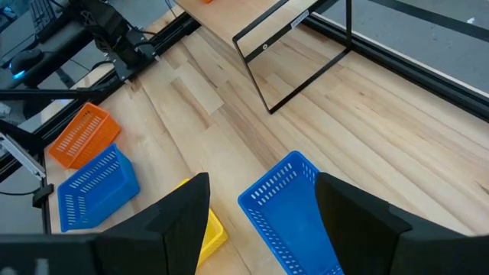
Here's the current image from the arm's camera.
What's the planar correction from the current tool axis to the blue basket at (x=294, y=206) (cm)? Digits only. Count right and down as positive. 6.9, 17.4
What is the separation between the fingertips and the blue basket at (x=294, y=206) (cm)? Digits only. 29.0
